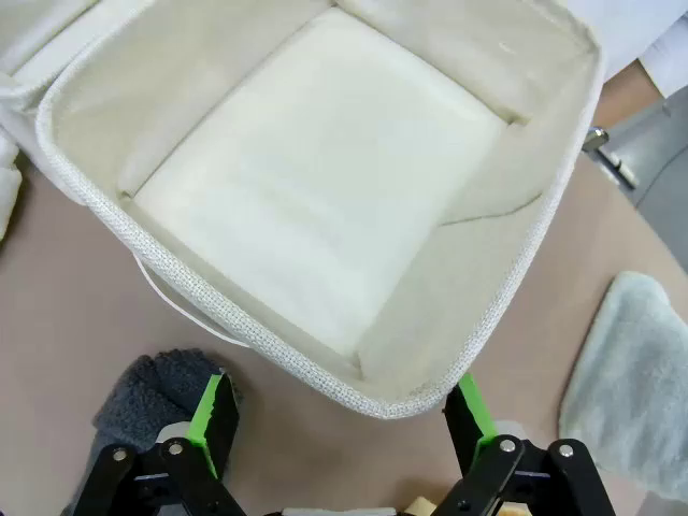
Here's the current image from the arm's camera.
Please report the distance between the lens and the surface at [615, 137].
148.9 centimetres
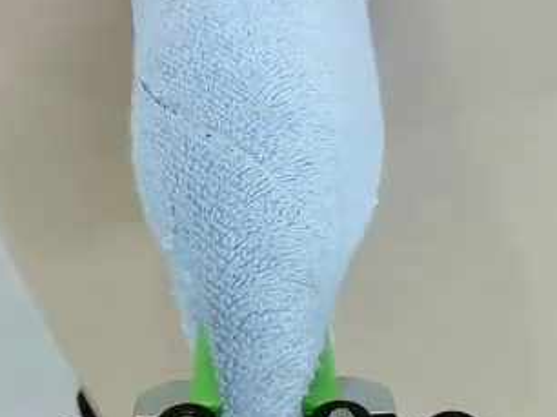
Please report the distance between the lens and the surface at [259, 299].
12.5 centimetres
